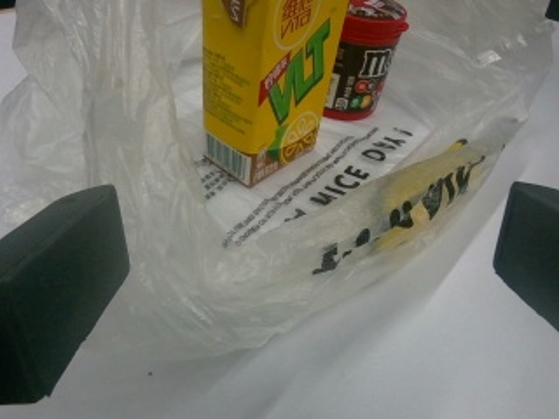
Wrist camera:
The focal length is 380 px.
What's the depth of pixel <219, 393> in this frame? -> 6 in
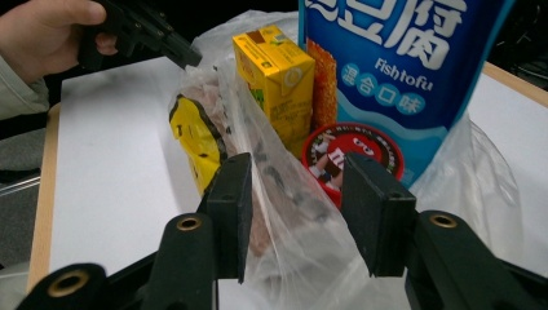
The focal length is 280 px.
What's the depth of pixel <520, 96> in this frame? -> 13 in
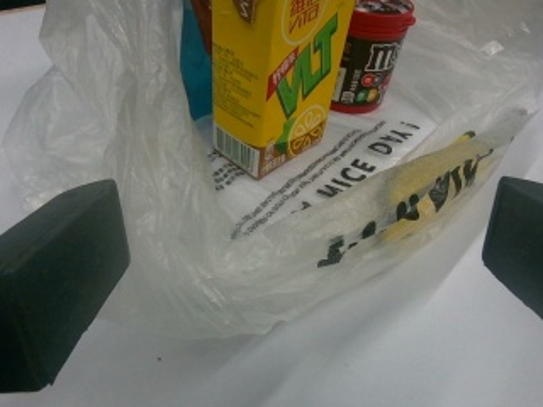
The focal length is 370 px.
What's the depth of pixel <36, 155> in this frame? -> 8 in
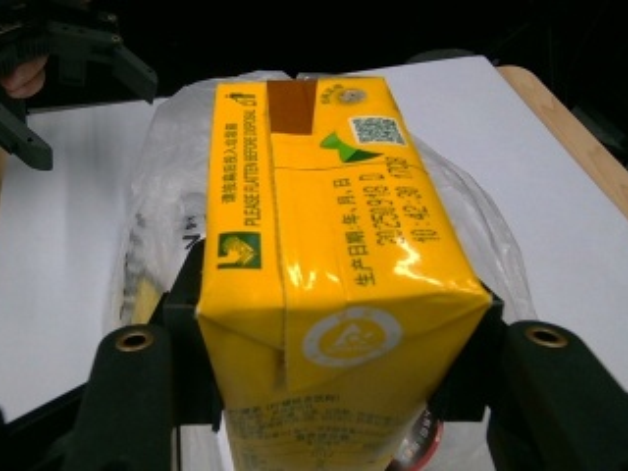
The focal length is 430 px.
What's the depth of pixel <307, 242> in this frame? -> 3 in
